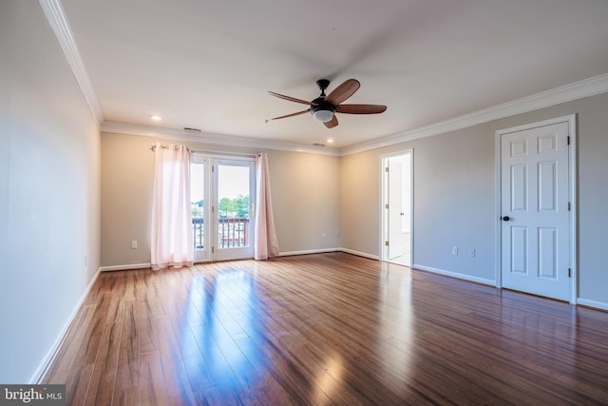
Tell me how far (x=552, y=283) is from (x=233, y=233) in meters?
5.13

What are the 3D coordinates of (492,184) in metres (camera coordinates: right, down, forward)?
(2.72, -0.26, 3.97)

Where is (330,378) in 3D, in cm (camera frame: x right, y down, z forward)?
(17, 116, 181)

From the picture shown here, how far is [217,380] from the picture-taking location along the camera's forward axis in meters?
1.79

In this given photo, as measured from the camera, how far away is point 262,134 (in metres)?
5.44

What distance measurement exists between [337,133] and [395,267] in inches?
109

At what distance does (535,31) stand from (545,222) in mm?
2391

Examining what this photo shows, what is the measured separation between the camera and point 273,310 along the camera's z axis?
9.87 feet

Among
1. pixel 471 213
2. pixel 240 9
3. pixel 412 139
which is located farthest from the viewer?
pixel 412 139

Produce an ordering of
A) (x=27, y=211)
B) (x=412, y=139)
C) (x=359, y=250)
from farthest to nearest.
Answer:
1. (x=359, y=250)
2. (x=412, y=139)
3. (x=27, y=211)

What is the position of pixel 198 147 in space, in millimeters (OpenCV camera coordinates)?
(-2056, -1070, 5336)

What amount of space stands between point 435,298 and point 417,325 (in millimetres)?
981

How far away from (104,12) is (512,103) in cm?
457

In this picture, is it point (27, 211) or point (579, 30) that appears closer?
point (27, 211)

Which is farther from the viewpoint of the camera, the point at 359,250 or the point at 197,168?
the point at 359,250

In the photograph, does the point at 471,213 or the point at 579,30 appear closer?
the point at 579,30

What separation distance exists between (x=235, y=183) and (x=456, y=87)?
13.8ft

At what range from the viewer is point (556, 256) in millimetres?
3377

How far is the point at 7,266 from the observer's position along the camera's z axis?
4.59ft

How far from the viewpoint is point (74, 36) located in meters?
2.28

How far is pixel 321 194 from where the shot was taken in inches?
262

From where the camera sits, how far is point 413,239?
5.06 metres

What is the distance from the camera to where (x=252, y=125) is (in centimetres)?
484
